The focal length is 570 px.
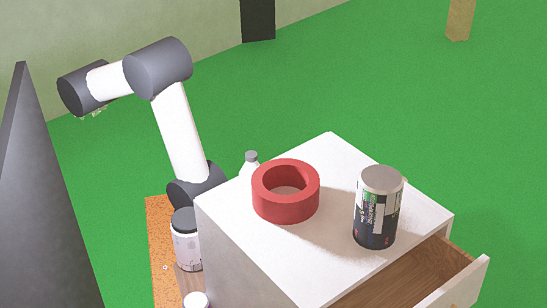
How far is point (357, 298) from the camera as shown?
0.946 metres

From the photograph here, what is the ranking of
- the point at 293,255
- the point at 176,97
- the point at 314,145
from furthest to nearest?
the point at 176,97
the point at 314,145
the point at 293,255

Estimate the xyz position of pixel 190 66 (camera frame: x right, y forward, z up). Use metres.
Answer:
(-0.183, 1.255, 0.192)

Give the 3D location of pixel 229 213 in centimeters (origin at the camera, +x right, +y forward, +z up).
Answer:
(-7.3, 93.8, -9.8)

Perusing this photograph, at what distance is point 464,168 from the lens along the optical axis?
9.225ft

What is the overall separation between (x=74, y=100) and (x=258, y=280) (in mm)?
724

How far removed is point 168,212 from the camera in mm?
1491

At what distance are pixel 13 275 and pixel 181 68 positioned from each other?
1.782 ft

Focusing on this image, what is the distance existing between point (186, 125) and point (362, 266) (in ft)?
1.968

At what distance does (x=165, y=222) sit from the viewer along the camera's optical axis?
1.463m

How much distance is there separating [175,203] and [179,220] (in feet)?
0.425

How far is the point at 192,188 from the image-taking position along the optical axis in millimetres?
1339

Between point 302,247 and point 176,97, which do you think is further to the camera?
point 176,97

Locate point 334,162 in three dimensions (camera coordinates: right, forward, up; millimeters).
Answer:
(110, 1038, -15)

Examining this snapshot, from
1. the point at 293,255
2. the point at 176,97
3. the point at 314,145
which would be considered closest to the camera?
the point at 293,255

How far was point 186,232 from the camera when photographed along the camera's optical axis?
125.3cm

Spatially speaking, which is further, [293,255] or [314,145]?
[314,145]

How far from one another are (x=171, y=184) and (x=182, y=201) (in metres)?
0.048

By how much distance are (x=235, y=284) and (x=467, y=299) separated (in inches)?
14.81

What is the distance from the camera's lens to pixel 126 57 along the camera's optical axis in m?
1.212

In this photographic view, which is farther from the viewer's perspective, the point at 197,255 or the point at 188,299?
the point at 197,255

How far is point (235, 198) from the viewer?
0.967m

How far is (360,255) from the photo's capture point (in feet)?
2.830
